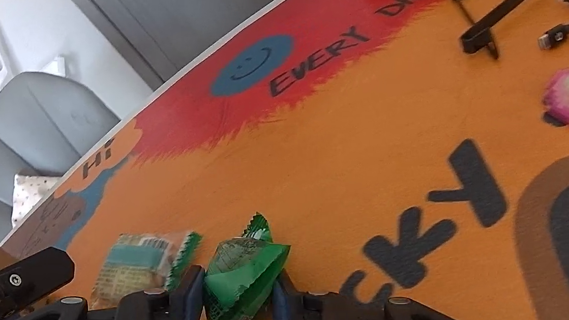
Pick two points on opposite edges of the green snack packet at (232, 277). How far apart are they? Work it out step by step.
Actual size: about 2.4 cm
Edge pixels: (208, 264), (269, 296)
Size in the image = sqrt((269 - 208)^2 + (296 - 264)^2) = 69 px
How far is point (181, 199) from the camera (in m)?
0.276
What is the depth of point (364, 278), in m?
0.153
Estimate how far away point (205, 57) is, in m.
0.457
